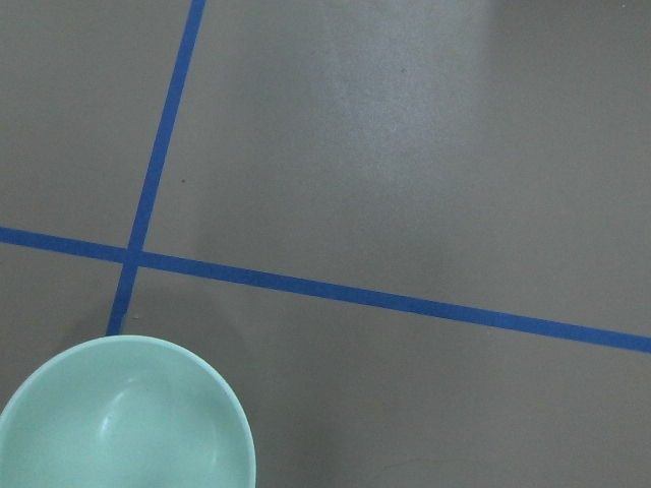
the spot at x=350, y=188 depth from viewpoint = 12.8 inches.
the spot at x=72, y=465 depth value = 10.6 inches.
camera range to the spot at x=49, y=146 = 12.7 inches.
estimated depth of the spot at x=337, y=90 = 13.2 inches.
the spot at x=287, y=214 observed depth = 12.6 inches.
the spot at x=320, y=154 z-depth = 12.9 inches.
measured depth of the spot at x=244, y=370 = 11.9 inches.
